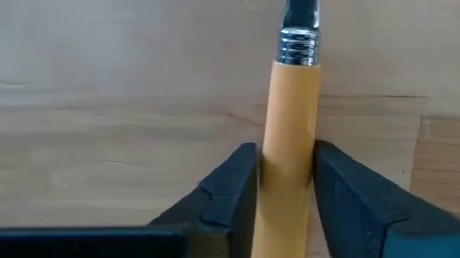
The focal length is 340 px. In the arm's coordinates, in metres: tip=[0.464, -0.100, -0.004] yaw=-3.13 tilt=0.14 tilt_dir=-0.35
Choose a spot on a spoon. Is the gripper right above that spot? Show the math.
Spoon: at (293, 97)
Where the gripper would land: (289, 155)
Offset right in the picture ≈ 0.001 m
Offset up in the picture ≈ 0.023 m
Picture right, in the arm's axes = (cos(yaw), sin(yaw)) = (cos(-3.13), sin(-3.13)) = (-1.000, -0.012)
Picture up, in the arm's axes = (-sin(yaw), cos(yaw)) = (0.012, -1.000)
Move = offset right × picture right + offset up × picture up = 0.001 × (-1.000, -0.012) + 0.023 × (0.012, -1.000) = (-0.001, -0.023) m
New position = tip + move = (0.464, -0.100) + (-0.001, -0.023) = (0.463, -0.123) m
Distance to move = √((-0.001)² + (-0.023)²) = 0.023 m
Lined up (within 0.02 m)? 0.023 ≥ 0.02, so no
